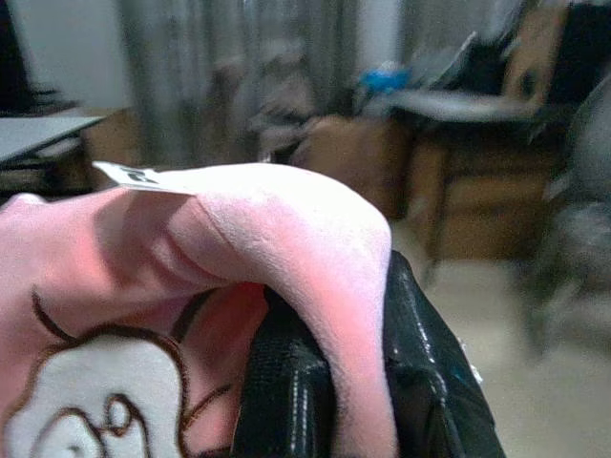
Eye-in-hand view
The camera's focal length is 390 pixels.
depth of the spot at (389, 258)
~78 mm
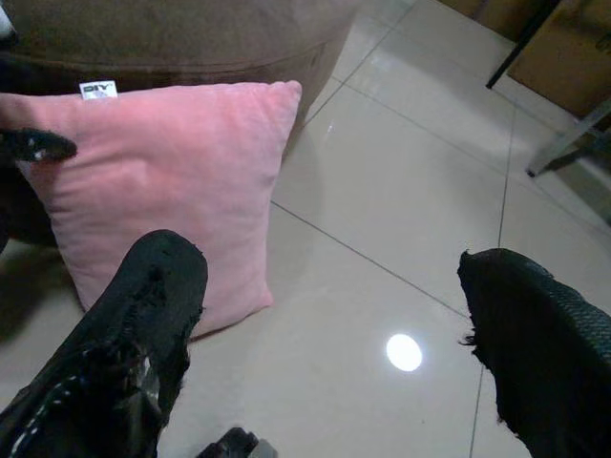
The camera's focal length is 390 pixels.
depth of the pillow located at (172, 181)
~375 mm
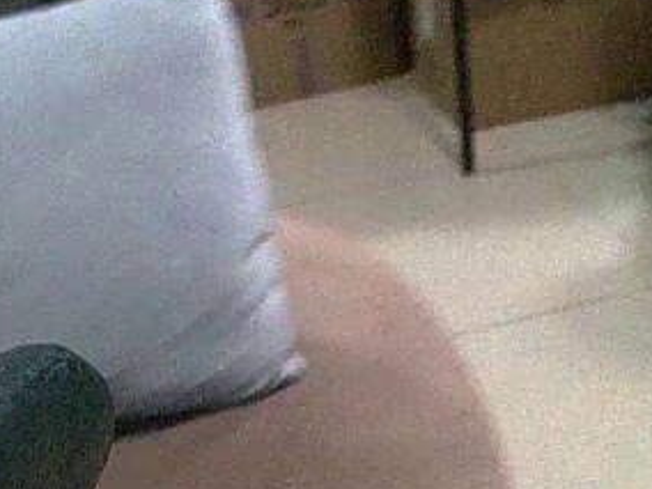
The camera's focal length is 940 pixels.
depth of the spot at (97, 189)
~486 mm
